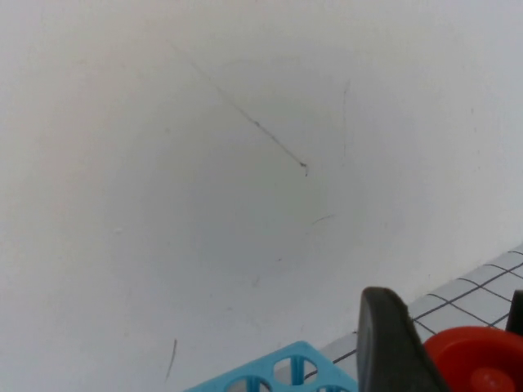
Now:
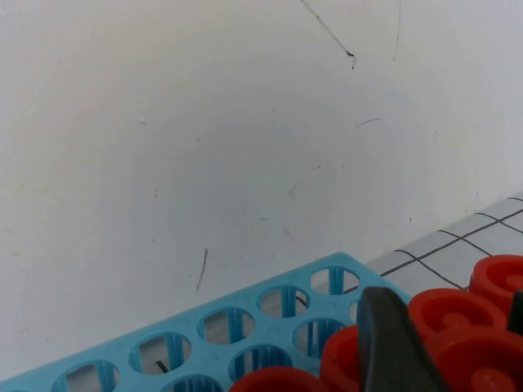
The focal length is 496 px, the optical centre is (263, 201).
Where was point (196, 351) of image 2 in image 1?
out of view
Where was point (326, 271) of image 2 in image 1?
[288, 359]
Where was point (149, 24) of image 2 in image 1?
[129, 152]
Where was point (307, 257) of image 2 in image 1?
[271, 343]
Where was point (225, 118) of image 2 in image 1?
[195, 224]
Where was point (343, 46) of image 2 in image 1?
[297, 158]
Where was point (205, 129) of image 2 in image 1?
[177, 235]
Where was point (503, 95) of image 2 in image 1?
[441, 189]
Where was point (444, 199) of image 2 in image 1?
[395, 282]
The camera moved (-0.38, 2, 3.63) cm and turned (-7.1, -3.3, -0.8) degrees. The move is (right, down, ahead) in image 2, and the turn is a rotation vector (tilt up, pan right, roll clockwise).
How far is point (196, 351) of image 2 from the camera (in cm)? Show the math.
In image 1: out of view, so can't triangulate
Depth ≈ 21.0 cm
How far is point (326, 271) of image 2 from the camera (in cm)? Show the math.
In image 1: (288, 359)
Lens distortion: small
Corrected for the turn = (288, 359) rotated by (7.1, 3.3, 0.8) degrees = (314, 295)
Shift in y = 295 − 271 = 24 px
Pixels from centre = 295 − 201 = 94 px
Depth = (focal length × move down − pixels from centre × move ahead) / shift = (496 × 2 − 94 × 3.63) / 24 = (992 − 341.22) / 24 = 650.78 / 24 = 27.1 cm
